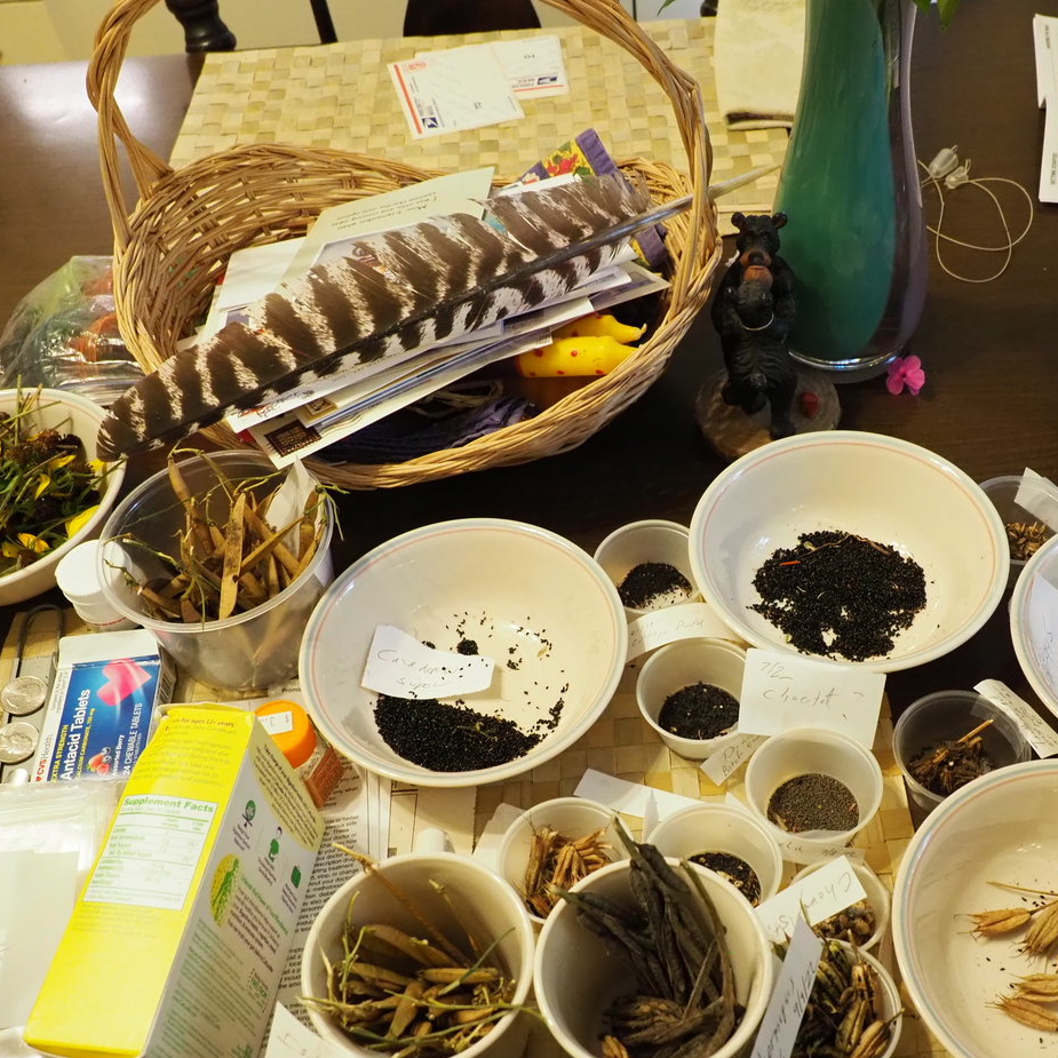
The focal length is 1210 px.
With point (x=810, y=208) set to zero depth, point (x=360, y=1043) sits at -19.1cm.
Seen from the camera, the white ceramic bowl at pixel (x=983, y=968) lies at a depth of 48.7cm.
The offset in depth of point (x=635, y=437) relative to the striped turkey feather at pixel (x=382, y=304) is 10.8cm.
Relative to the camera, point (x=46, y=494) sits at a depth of 60.6cm.
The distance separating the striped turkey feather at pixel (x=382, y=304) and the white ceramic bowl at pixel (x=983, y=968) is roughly 38.9cm.
